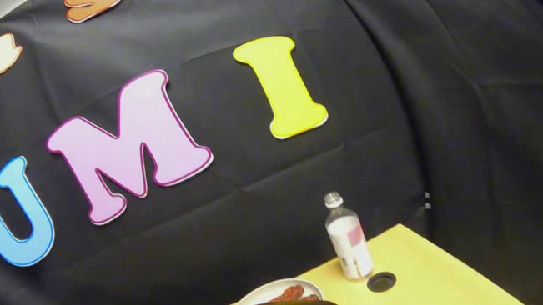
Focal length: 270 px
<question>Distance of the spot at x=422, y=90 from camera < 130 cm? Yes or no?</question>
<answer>Yes</answer>
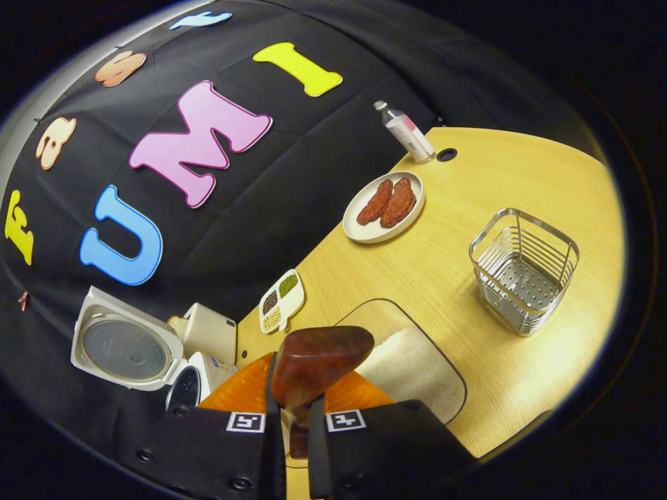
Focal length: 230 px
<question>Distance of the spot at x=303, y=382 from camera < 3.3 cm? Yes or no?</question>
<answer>No</answer>
